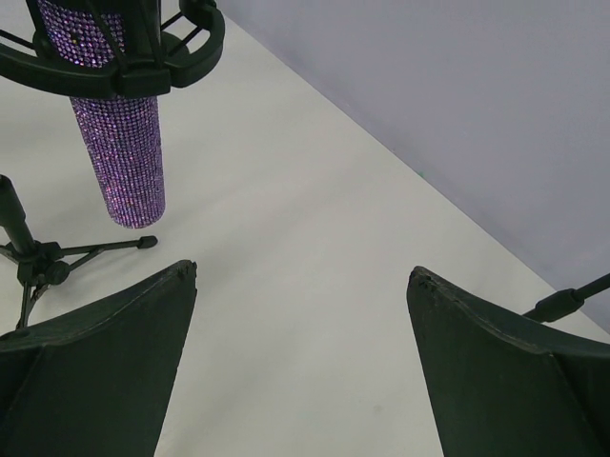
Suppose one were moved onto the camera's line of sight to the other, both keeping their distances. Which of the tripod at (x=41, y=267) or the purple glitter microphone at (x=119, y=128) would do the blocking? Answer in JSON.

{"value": "the purple glitter microphone"}

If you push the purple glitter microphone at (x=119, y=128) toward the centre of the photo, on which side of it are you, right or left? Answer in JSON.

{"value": "left"}

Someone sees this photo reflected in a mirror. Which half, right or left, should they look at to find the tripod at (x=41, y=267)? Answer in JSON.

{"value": "right"}

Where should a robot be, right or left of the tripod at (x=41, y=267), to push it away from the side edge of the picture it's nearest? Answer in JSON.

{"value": "left"}

